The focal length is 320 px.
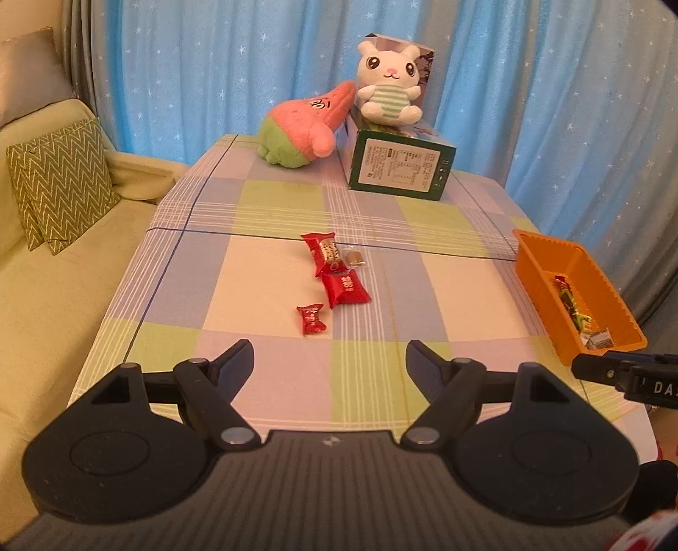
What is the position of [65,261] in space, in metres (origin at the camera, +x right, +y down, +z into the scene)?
(-0.864, -0.022, 0.764)

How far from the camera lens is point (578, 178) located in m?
0.78

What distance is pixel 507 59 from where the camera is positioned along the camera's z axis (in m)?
0.64

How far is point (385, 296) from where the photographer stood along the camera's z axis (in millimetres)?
413

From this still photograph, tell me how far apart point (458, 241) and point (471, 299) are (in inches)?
5.63

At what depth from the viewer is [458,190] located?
71.0 centimetres

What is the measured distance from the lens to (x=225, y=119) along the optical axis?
3.167 ft

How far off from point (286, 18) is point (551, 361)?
3.307ft

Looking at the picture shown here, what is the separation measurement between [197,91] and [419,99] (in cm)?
77.2

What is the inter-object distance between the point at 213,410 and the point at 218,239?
1.333 feet

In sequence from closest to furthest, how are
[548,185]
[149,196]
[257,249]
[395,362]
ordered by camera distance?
[395,362]
[257,249]
[548,185]
[149,196]

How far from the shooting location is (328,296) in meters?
0.37

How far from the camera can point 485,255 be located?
0.52m

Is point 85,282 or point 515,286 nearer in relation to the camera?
point 515,286

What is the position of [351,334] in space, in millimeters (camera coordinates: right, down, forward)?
(23, 76, 359)

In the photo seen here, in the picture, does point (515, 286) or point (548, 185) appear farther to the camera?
point (548, 185)

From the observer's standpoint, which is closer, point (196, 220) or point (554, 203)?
point (196, 220)

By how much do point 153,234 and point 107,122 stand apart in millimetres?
1074

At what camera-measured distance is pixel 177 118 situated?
1.02 metres

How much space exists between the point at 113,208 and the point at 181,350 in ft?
3.36

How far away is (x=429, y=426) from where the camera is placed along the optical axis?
0.06m

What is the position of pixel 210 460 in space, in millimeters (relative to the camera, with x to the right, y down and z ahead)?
(-24, 39, 52)

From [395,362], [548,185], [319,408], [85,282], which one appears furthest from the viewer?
[548,185]
